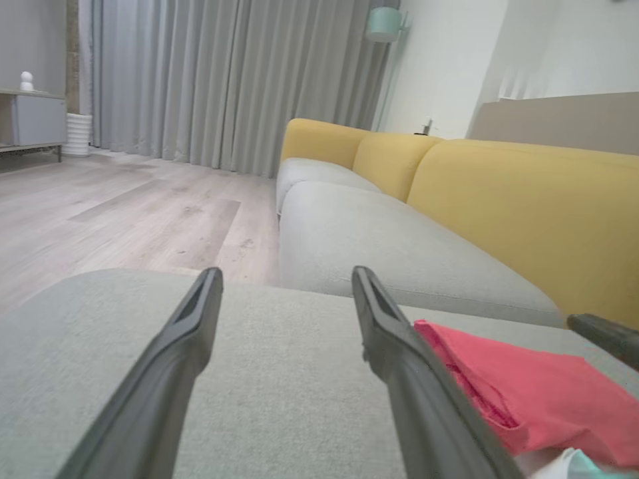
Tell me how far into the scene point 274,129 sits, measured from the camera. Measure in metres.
3.512 metres
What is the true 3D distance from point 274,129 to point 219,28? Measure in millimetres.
1078 millimetres
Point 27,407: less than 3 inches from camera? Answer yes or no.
No
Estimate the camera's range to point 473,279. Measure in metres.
0.707 metres
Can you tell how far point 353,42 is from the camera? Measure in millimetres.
3372 millimetres
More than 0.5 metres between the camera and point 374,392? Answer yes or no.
No
